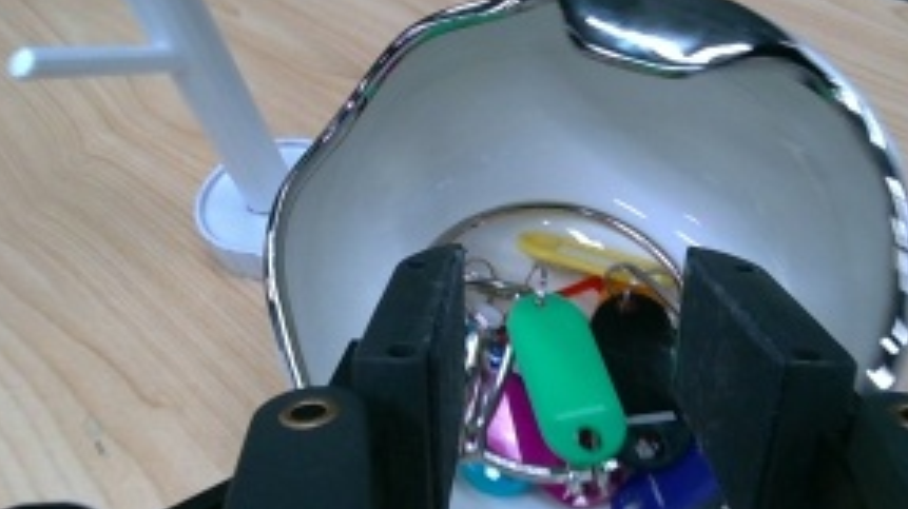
<question>How wide is the green tag near 567,377 where the fingers would close on it?</question>
<answer>Approx. 2.0cm.</answer>
<question>Looking at this picture, how long is the green tag near 567,377?</question>
<answer>Approx. 4.8cm.</answer>
<question>Let me know the depth of the bowl near 416,153.</question>
<answer>Approx. 18.2cm.</answer>
